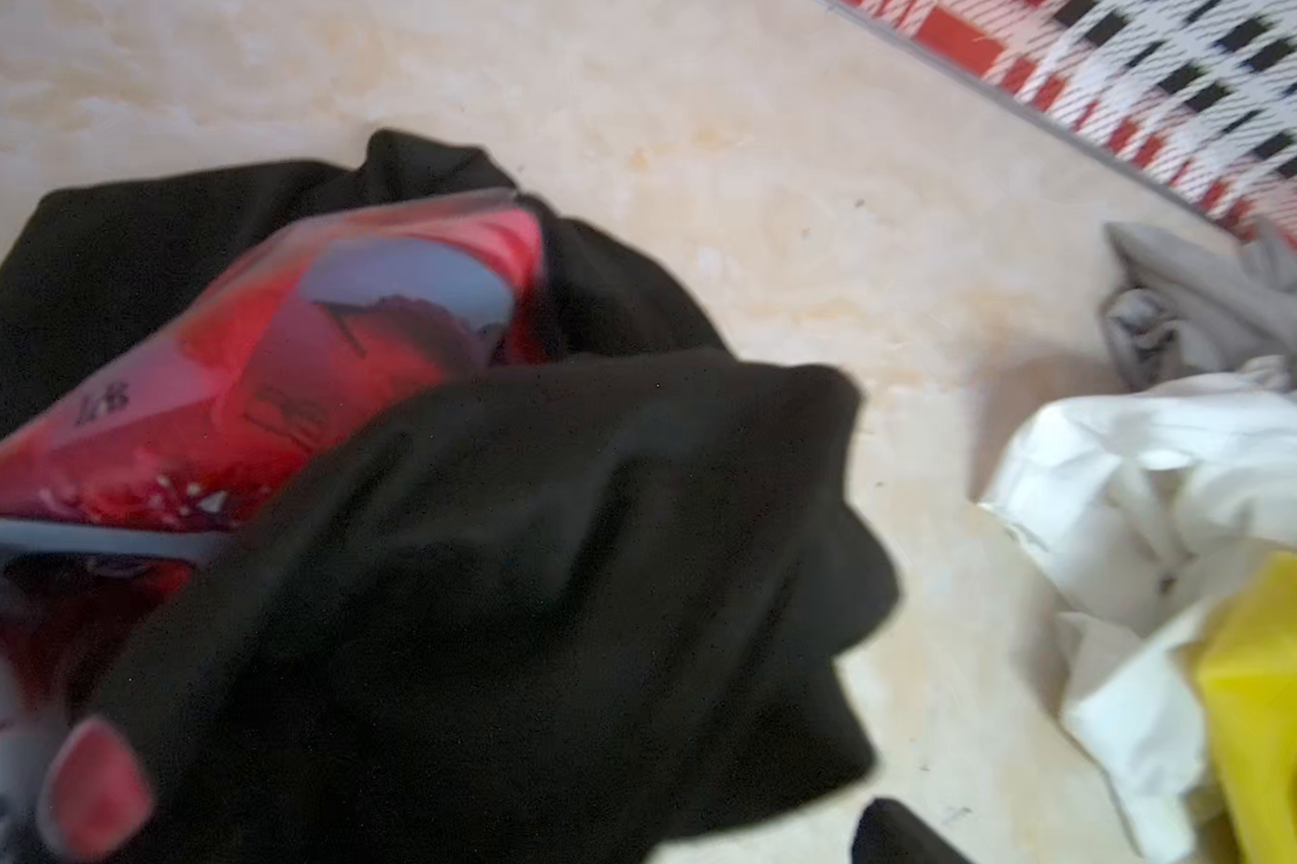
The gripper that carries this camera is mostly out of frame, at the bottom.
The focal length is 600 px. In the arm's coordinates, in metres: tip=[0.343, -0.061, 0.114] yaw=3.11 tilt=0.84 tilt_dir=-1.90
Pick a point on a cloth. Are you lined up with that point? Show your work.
Cloth: at (1154, 489)
Where the gripper would land if lowered vertically: (456, 776)
Gap right in the picture ≈ 0.332 m
Gap up in the picture ≈ 0.115 m
Picture right, in the arm's axes = (cos(yaw), sin(yaw)) = (cos(3.11), sin(3.11)) = (-1.000, 0.032)
Picture up, in the arm's axes = (-sin(yaw), cos(yaw)) = (-0.032, -1.000)
Move = gap right * picture right + gap up * picture up = 0.332 * (-1.000, 0.032) + 0.115 * (-0.032, -1.000) = (-0.336, -0.104) m
New position = tip + move = (0.343, -0.061) + (-0.336, -0.104) = (0.007, -0.165) m
Length of the move = sqrt((-0.336)^2 + (-0.104)^2) = 0.352 m
Lined up (within 0.02 m)? 0.352 >= 0.02, so no
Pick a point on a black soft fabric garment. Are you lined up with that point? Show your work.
Black soft fabric garment: at (121, 250)
Where the gripper would land if lowered vertically: (456, 776)
Gap right in the picture ≈ -0.113 m
Gap up in the picture ≈ 0.142 m
Picture right, in the arm's axes = (cos(yaw), sin(yaw)) = (cos(3.11), sin(3.11)) = (-1.000, 0.032)
Picture up, in the arm's axes = (-sin(yaw), cos(yaw)) = (-0.032, -1.000)
Move = gap right * picture right + gap up * picture up = -0.113 * (-1.000, 0.032) + 0.142 * (-0.032, -1.000) = (0.108, -0.146) m
New position = tip + move = (0.343, -0.061) + (0.108, -0.146) = (0.451, -0.207) m
Length of the move = sqrt(0.108^2 + (-0.146)^2) = 0.182 m
Lined up (within 0.02 m)? 0.182 >= 0.02, so no
